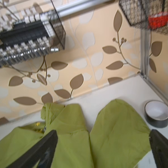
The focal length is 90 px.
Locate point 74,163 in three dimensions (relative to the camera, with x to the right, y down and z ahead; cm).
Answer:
(-2.6, 22.7, 30.6)

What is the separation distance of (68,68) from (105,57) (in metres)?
0.220

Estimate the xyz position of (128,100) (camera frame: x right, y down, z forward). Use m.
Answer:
(0.229, 0.080, 0.446)

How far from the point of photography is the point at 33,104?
0.692 meters

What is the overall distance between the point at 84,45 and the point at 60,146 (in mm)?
422

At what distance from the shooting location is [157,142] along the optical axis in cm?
7.1

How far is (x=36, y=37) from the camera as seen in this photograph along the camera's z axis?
319 millimetres

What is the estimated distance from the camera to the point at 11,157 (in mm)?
468

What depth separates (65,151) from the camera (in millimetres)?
342

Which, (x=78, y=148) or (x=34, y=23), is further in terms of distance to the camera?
(x=78, y=148)

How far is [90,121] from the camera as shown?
46.2cm

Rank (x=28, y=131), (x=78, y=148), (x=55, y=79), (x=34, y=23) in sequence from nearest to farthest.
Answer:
(x=34, y=23)
(x=78, y=148)
(x=28, y=131)
(x=55, y=79)

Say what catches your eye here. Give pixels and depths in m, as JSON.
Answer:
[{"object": "black tape roll", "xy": [157, 113], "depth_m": 0.311}, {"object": "sleeve", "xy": [118, 131], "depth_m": 0.327}]

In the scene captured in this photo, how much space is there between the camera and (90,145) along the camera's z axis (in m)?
0.324

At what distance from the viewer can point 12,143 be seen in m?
0.517

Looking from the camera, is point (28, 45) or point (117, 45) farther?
point (117, 45)

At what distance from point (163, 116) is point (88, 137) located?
11.07 inches

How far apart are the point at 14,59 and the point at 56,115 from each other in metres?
0.274
